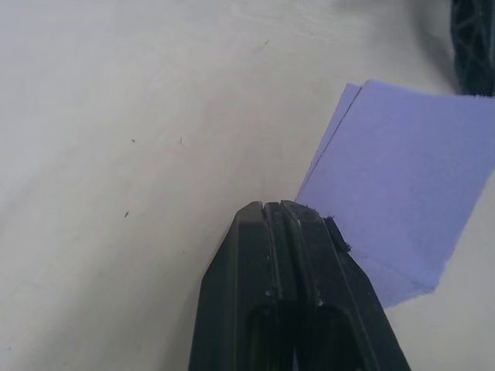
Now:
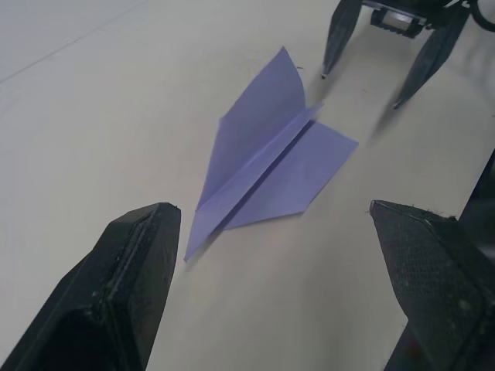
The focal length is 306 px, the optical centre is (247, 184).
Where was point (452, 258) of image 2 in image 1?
on the gripper
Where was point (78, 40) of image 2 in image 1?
out of view
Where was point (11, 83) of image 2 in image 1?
out of view
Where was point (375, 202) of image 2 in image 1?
on the gripper
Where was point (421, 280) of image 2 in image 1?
on the gripper
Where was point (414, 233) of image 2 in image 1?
on the gripper
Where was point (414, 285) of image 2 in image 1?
on the gripper
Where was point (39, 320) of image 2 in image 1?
on the gripper
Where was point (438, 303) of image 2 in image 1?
on the gripper
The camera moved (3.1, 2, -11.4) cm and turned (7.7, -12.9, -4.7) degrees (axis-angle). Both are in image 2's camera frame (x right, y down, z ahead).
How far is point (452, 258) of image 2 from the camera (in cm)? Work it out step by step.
Match in image 1: it moves with the camera, so can't triangulate
Depth by eye ≈ 6.2 cm
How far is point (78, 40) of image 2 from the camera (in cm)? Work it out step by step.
Match in image 1: out of view, so can't triangulate
Depth by eye ≈ 33.4 cm
